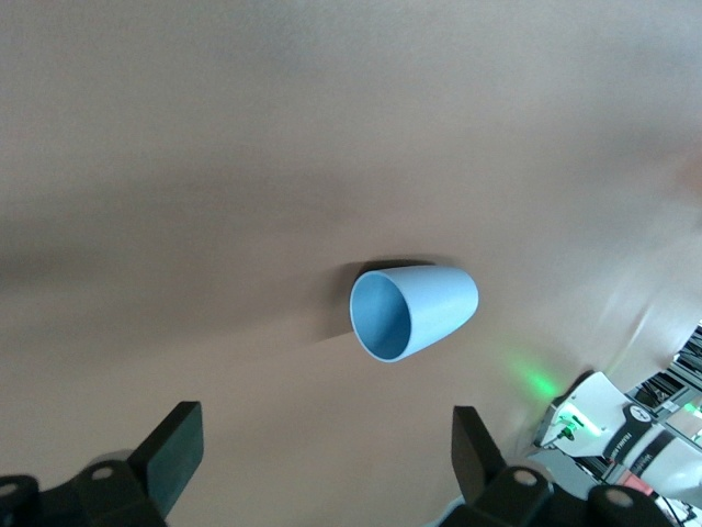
the light-blue cup L/R: right
fingertips to the light-blue cup along approach axis: 0.24 m
